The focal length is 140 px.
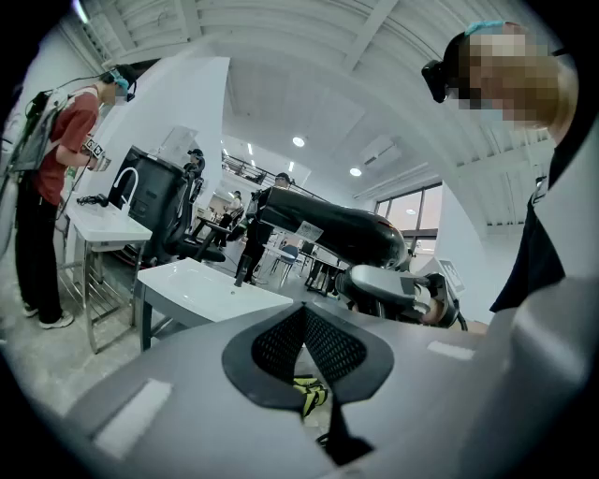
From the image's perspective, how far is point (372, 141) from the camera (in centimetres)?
395.9

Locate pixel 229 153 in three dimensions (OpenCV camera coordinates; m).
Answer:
(-3.456, -3.997, 5.768)

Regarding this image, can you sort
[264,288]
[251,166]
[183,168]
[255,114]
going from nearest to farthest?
1. [183,168]
2. [264,288]
3. [255,114]
4. [251,166]

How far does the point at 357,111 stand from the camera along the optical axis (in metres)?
3.229

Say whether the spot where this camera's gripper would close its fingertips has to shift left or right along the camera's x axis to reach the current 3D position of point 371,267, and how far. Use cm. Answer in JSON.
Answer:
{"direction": "right", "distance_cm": 6.8}

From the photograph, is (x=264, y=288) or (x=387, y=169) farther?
(x=387, y=169)

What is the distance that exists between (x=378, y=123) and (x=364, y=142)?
36.93 inches

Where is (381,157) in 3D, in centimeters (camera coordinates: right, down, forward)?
(290.8, -290.9, 436.3)

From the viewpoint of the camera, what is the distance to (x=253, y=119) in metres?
4.602

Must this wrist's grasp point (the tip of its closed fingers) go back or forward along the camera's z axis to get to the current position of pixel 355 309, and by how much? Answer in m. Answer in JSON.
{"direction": "forward", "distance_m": 0.051}

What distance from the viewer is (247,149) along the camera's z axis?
5.766m

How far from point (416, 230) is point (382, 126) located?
3.434m

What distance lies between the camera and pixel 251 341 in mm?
57

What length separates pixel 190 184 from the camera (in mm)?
888

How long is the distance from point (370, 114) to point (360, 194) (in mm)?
3626

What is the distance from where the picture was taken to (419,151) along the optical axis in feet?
10.697

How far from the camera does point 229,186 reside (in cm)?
539.7

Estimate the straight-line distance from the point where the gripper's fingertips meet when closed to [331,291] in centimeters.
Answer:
341.0

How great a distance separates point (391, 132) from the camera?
330.4 cm

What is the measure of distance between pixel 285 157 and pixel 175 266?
678.0 centimetres

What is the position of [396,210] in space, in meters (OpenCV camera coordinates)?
(3.752, -1.035, 4.949)

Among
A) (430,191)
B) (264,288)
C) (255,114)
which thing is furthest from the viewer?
(255,114)

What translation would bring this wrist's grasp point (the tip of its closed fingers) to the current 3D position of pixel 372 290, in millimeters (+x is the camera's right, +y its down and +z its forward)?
(65, 3, 24)

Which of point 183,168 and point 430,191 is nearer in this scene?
point 183,168

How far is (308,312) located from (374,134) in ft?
17.953

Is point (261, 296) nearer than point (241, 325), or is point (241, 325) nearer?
point (241, 325)

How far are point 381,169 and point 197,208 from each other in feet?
20.832
